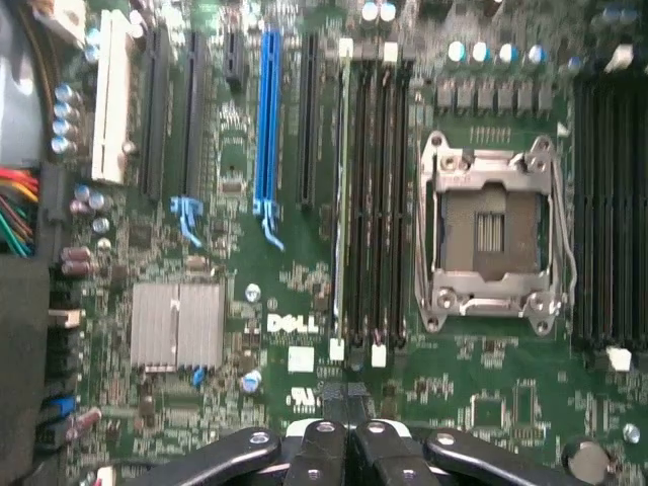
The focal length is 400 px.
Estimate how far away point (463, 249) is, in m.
0.20
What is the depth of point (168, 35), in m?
0.21
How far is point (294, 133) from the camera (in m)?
0.21
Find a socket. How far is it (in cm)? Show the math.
Location: (494, 231)
Opposite edges: (489, 316), (495, 149)
Apparent span = √((495 - 489)² + (316 - 149)²) = 167 px
Real span ≈ 8.6 cm
Depth = focal length × real span / apparent span = 400 × 8.6 / 167 = 20.6 cm
